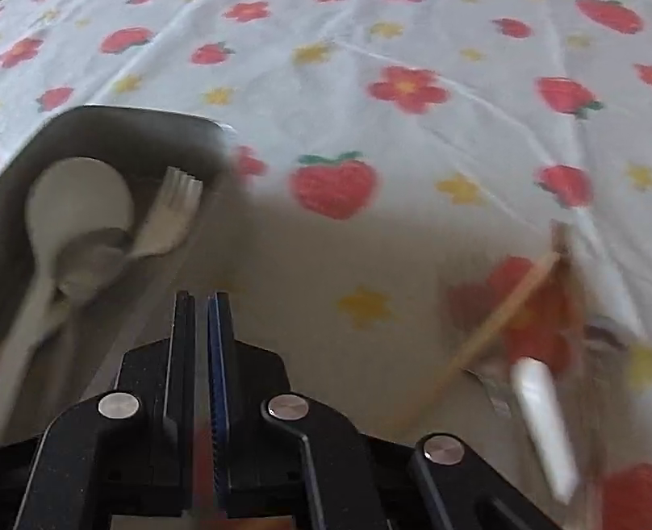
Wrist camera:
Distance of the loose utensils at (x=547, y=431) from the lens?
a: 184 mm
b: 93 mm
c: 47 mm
a
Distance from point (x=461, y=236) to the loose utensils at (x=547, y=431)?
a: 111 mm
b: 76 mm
a
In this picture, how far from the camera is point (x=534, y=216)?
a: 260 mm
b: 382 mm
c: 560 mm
a
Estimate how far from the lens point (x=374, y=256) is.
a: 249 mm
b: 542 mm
a
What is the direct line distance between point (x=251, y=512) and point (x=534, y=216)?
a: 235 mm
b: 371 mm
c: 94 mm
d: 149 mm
a
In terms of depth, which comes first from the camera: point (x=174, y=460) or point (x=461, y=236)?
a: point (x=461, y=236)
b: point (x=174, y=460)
b
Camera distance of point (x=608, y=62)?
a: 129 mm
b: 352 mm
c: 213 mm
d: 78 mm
b
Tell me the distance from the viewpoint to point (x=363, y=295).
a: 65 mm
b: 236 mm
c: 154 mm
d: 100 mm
b
